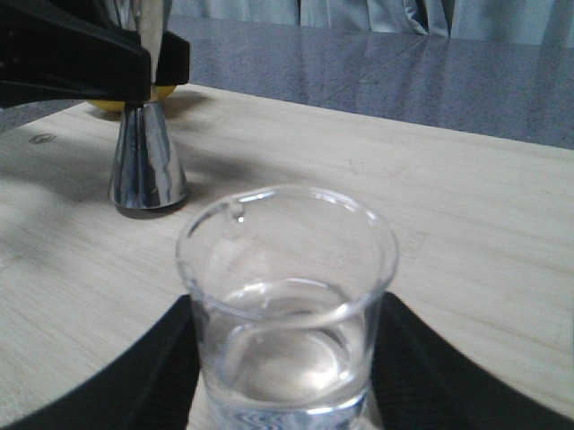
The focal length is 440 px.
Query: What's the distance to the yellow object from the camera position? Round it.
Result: about 13 inches
